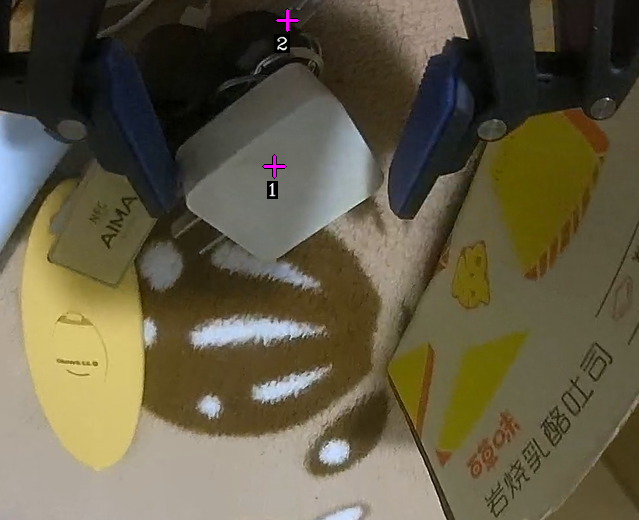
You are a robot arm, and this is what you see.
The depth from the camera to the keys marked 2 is 0.124m.
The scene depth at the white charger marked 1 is 0.108m.
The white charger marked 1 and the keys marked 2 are 0.060m apart.
